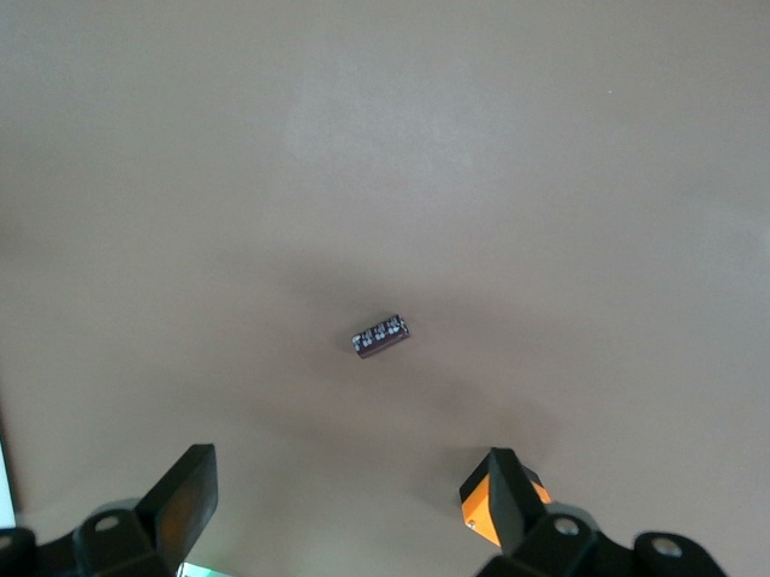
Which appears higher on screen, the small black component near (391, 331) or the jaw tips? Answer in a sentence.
In the photo, the small black component near (391, 331) appears higher than the jaw tips.
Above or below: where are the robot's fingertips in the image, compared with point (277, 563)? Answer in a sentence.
The robot's fingertips appear above point (277, 563) in the image.
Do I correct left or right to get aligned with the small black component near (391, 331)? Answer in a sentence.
To bring the tool in line with the small black component near (391, 331), nudge it right.
